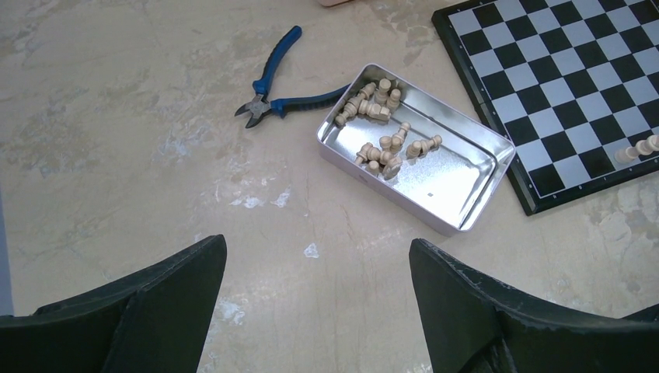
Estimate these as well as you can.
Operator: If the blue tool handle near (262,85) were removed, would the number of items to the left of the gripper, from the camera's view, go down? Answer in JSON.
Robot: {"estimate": "yes"}
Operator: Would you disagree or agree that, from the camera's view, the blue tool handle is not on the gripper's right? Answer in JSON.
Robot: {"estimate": "agree"}
